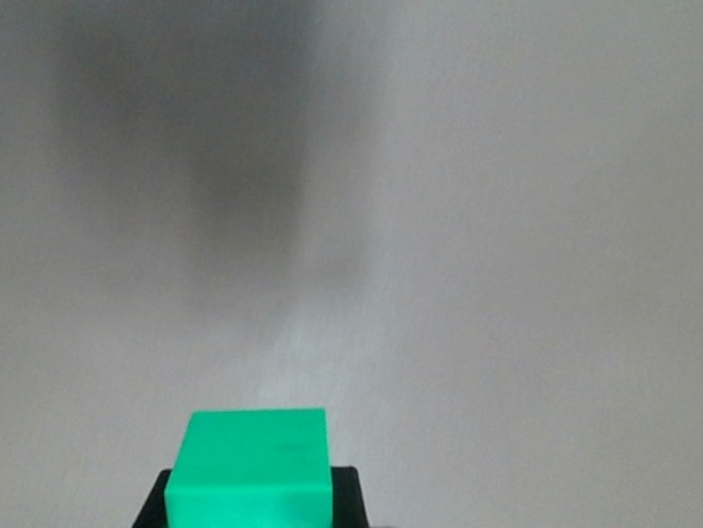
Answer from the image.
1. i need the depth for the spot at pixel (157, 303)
Approximately 27.6 centimeters.
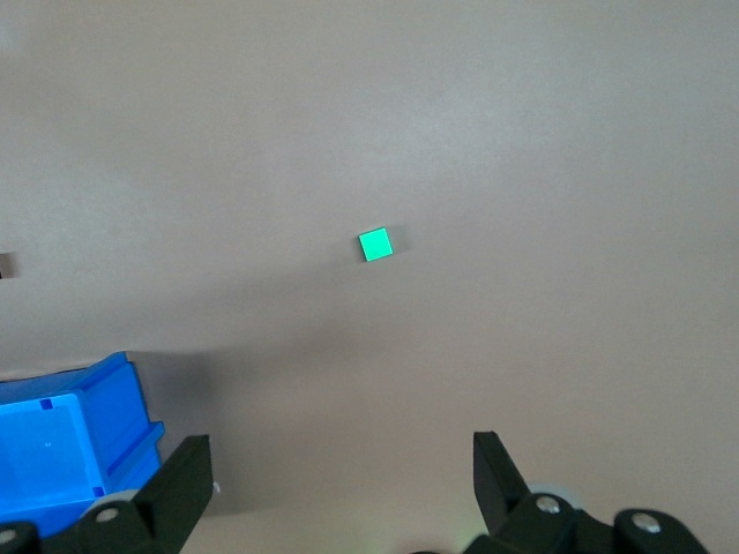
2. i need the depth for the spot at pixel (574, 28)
Approximately 54.8 centimeters.
